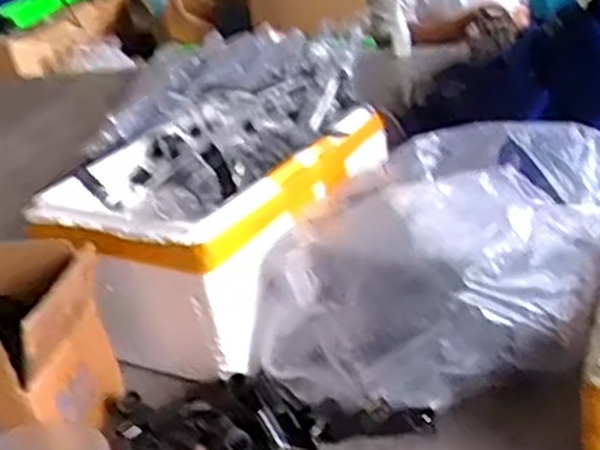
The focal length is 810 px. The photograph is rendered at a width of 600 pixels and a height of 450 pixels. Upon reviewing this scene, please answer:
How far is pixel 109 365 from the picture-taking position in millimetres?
749

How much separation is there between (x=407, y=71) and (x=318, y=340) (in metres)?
0.999

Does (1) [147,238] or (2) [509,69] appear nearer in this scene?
(1) [147,238]

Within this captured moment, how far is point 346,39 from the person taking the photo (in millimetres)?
1633

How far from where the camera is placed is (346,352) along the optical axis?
2.203 feet

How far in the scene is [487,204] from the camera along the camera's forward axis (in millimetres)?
671

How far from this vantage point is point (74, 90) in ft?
5.803

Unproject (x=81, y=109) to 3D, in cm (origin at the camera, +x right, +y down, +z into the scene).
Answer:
(-44.8, -23.5, 178.0)

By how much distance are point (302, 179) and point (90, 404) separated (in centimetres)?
28.7

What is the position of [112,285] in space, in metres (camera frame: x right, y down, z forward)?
(-0.170, 0.058, 0.765)

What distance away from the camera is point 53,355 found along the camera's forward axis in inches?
25.29

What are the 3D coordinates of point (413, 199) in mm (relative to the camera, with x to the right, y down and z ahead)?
(93, -21, 658)

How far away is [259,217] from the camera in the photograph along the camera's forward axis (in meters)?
0.742

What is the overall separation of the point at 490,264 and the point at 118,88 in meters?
1.250

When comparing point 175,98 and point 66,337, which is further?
point 175,98

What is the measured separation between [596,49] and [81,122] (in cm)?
121.9

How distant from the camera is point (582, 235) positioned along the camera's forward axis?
2.239ft

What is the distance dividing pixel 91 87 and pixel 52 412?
1223mm

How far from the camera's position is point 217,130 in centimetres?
87.9

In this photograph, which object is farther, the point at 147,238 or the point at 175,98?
the point at 175,98

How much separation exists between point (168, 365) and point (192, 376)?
2.7 centimetres
